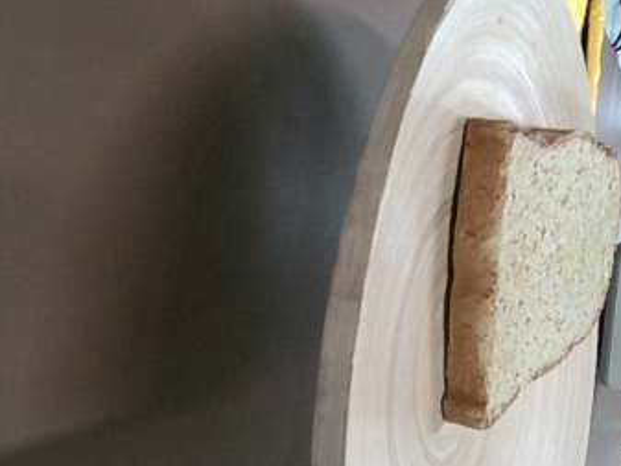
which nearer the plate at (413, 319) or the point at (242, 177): The plate at (413, 319).
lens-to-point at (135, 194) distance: 22 cm.
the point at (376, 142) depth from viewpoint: 16 cm.
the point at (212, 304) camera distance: 26 cm.
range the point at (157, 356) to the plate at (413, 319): 8 cm.
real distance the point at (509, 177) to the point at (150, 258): 12 cm.
